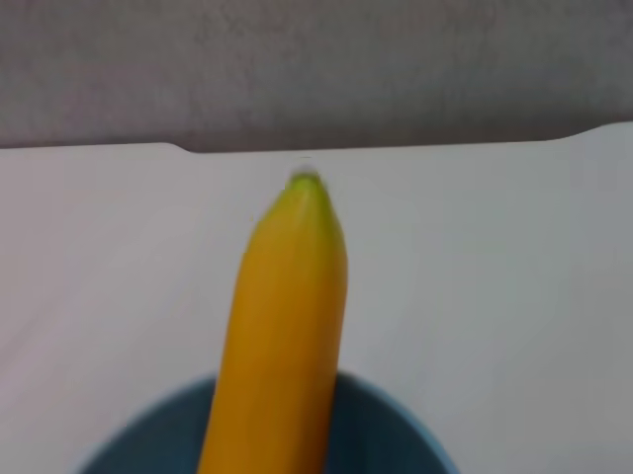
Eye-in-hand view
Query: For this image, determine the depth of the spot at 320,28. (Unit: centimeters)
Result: The spot at 320,28 has a depth from the camera of 47.6 cm.
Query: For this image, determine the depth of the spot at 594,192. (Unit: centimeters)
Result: The spot at 594,192 has a depth from the camera of 38.3 cm.
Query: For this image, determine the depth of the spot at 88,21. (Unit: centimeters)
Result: The spot at 88,21 has a depth from the camera of 54.1 cm.
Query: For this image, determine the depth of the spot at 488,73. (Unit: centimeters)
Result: The spot at 488,73 has a depth from the camera of 45.7 cm.
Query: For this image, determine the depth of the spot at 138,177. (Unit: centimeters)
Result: The spot at 138,177 has a depth from the camera of 52.6 cm.
